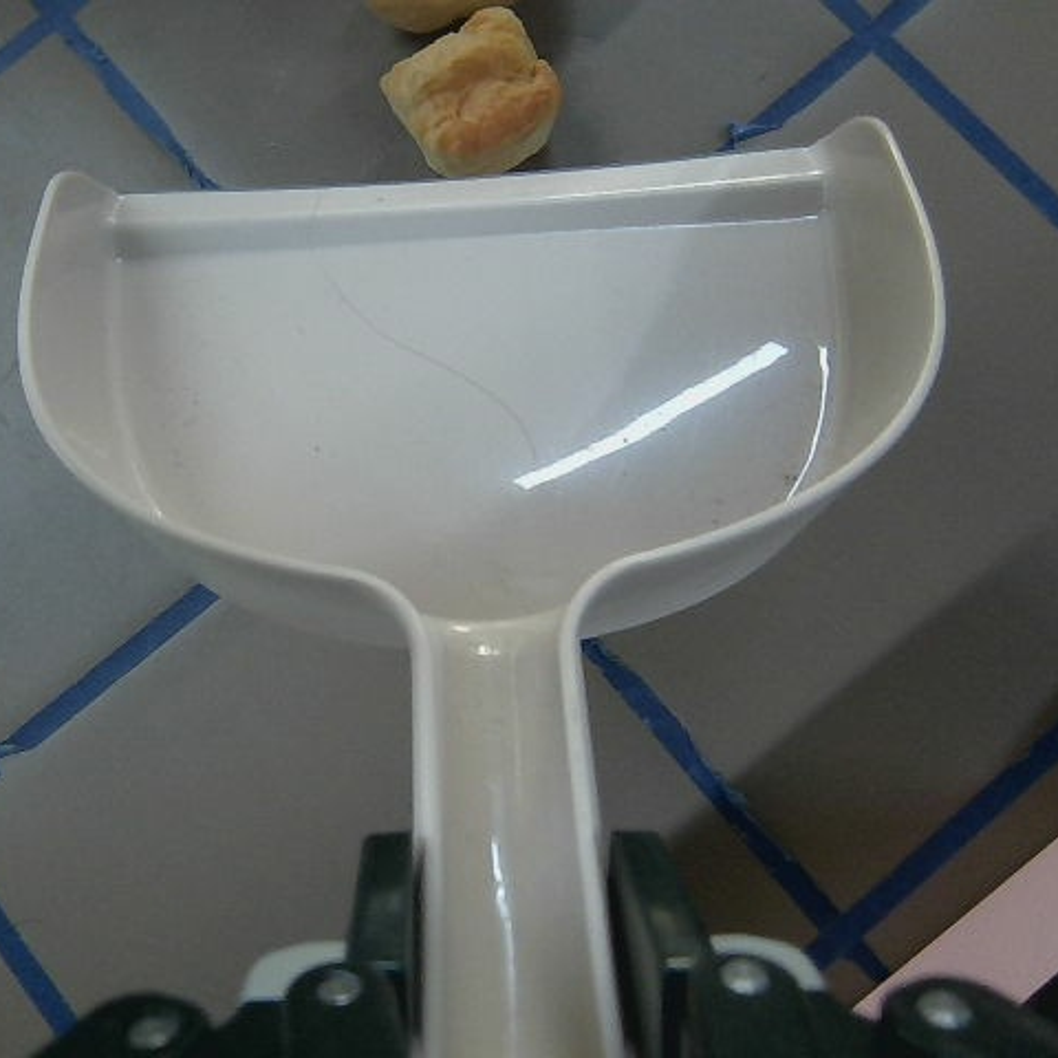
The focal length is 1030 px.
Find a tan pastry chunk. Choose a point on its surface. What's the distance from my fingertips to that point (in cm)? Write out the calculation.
Where the fingertips would meet: pixel (509, 898), depth ≈ 16.0 cm
Tan pastry chunk: pixel (477, 98), depth ≈ 38.5 cm
Ahead = object depth − fingertip depth = 38.5 − 16.0 = 22.5 cm
Right of the fingertips ≈ 0.4 cm
Down from the fingertips ≈ -22.0 cm
Distance = √(ahead² + right² + down²) = √(22.5² + 0.4² + (-22.0)²) = 31.5 cm
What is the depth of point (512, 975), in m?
0.145
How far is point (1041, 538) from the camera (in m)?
0.364
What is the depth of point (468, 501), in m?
0.224
